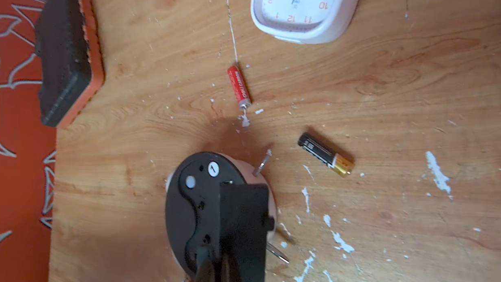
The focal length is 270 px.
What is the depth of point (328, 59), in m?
0.26
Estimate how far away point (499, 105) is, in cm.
18.0
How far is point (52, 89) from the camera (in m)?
0.55
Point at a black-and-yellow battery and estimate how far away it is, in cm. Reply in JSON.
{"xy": [332, 158], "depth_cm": 23.5}
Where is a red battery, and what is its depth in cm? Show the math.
Pixel: (237, 80)
Edge pixels: (232, 66), (247, 108)
Size in pixels = √((247 - 232)² + (108 - 66)²) = 45 px
Physical size ≈ 5.0 cm
Depth = focal length × physical size / size in pixels = 270 × 5.0 / 45 = 30.0 cm
